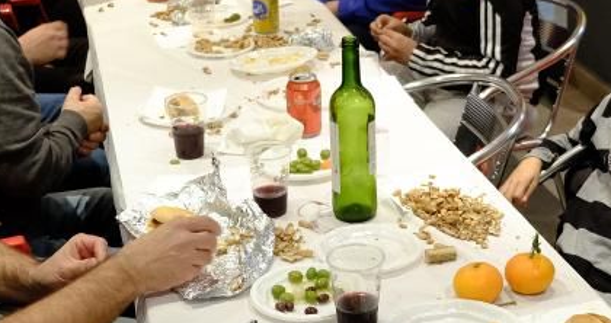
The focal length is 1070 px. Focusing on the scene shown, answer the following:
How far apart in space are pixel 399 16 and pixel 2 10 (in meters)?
1.59

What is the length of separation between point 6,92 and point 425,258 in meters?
1.11

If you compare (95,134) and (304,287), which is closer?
(304,287)

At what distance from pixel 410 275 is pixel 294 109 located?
0.74 meters

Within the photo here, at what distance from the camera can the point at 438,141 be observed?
2338 mm

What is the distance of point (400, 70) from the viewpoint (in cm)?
343

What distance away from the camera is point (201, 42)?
309cm

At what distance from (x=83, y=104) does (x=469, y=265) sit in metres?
1.34

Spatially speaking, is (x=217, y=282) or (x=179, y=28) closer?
(x=217, y=282)

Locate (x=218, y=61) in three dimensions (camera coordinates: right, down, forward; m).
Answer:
(-0.23, -0.27, 2.96)

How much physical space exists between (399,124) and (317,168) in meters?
0.31

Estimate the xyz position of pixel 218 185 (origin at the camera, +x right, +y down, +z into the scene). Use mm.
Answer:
(-162, 45, 2052)

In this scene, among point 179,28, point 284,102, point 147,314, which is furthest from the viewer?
point 179,28

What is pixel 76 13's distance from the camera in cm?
460

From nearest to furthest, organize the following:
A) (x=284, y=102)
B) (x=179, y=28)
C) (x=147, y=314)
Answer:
(x=147, y=314) < (x=284, y=102) < (x=179, y=28)

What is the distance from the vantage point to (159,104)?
2599 millimetres

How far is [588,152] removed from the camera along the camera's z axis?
240 centimetres

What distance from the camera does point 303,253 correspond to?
6.17 feet

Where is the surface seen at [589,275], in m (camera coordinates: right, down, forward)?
(0.59, 0.24, 2.18)

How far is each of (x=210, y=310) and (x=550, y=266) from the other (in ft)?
1.81

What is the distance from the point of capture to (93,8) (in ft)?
11.8

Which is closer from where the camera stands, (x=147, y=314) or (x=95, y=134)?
(x=147, y=314)

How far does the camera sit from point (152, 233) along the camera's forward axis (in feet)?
5.90
